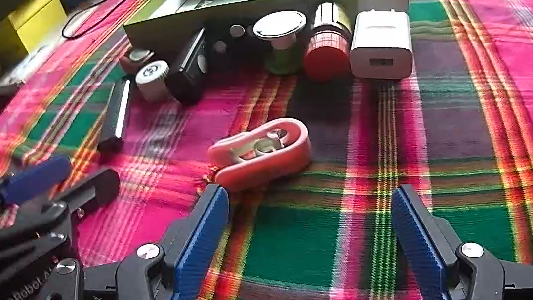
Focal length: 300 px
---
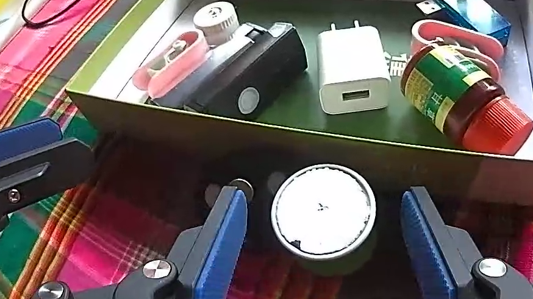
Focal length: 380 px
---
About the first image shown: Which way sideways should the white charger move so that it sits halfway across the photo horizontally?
Left
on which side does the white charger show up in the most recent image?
Right
